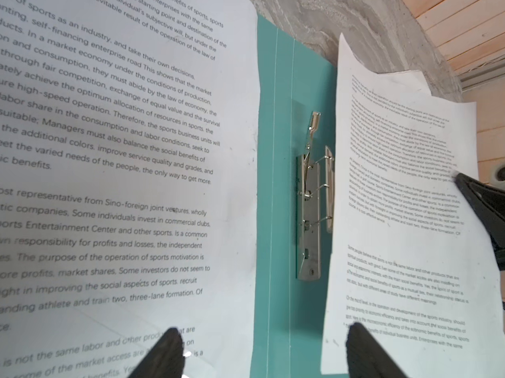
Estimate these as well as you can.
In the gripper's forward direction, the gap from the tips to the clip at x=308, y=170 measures 6 in.
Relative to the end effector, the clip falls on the right.
